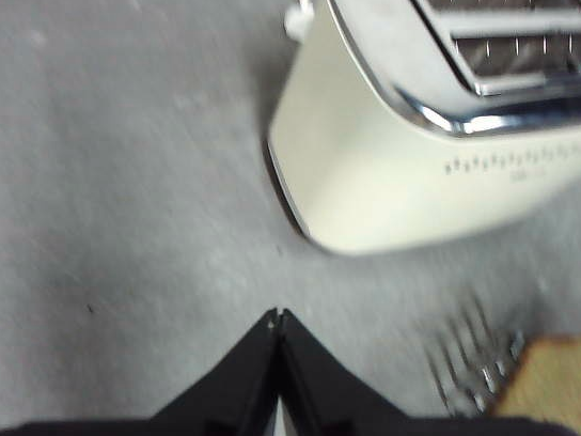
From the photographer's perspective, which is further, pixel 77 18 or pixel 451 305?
pixel 77 18

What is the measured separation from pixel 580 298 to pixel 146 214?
0.396 metres

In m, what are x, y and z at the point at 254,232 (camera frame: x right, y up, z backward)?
(-0.030, -0.012, -0.399)

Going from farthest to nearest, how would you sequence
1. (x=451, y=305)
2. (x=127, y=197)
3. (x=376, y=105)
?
(x=451, y=305) > (x=127, y=197) > (x=376, y=105)

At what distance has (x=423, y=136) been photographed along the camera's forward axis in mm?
259

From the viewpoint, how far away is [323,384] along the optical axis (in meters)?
0.089

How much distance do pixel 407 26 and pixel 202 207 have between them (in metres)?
0.208

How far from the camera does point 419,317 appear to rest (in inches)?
15.80

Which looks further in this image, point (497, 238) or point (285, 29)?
point (285, 29)

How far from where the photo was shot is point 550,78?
286 mm

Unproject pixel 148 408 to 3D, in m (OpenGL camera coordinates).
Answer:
(-0.093, -0.125, -0.315)

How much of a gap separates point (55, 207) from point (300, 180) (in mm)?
188

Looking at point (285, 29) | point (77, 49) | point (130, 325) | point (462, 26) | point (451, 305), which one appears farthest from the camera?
point (285, 29)

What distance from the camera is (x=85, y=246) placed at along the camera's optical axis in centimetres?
35.6

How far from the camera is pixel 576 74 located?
11.58 inches

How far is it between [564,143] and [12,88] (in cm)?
42.2

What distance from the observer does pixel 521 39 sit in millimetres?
322

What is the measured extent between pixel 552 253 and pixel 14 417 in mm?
466

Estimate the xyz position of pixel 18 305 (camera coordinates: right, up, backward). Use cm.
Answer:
(-18.4, -5.9, -32.4)

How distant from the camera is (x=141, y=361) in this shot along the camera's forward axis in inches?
12.88

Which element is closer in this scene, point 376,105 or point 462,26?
point 376,105

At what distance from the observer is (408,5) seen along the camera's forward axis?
288 mm

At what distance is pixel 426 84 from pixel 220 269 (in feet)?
0.669
